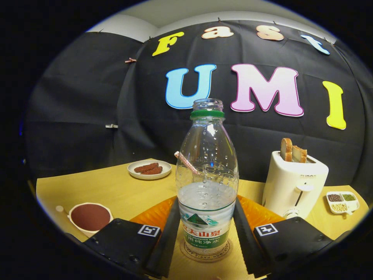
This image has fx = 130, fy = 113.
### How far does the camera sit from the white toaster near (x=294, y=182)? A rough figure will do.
Approximately 14 centimeters

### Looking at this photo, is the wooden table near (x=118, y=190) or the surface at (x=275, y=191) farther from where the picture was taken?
The wooden table near (x=118, y=190)

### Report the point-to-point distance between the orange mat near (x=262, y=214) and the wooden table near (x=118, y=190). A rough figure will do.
Approximately 42 centimeters

